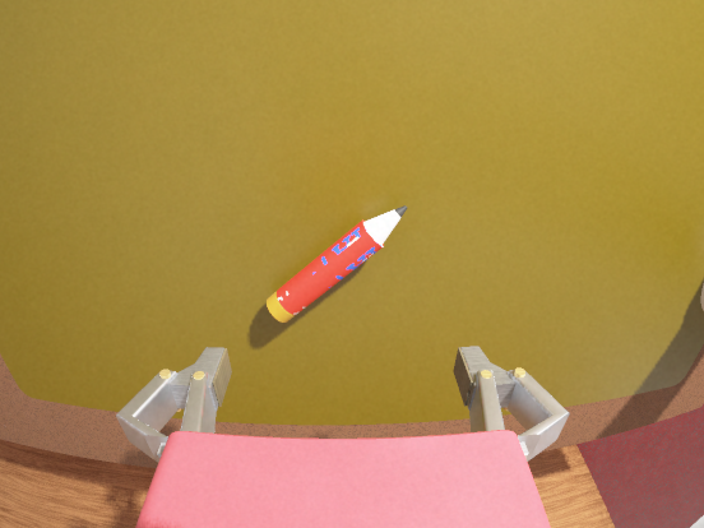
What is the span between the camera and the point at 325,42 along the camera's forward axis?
0.163 meters

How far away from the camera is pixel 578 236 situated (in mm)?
217

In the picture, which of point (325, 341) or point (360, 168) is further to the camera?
point (325, 341)

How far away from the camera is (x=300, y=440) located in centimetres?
10.5

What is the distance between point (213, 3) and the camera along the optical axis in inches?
5.87

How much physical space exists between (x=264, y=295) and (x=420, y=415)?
150 millimetres

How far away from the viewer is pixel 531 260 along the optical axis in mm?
223

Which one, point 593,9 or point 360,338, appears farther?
point 360,338

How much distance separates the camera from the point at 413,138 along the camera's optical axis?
187 mm

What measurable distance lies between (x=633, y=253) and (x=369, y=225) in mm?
184

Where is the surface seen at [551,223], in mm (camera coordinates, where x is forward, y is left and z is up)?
(212, -115, 24)

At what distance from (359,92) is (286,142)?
42 mm

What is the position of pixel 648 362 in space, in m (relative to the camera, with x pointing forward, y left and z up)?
(0.280, -0.262, -0.085)

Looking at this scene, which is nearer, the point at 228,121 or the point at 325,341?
the point at 228,121

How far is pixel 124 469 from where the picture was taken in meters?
0.587

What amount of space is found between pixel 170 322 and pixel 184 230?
2.57 inches

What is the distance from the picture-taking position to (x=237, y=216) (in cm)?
20.1
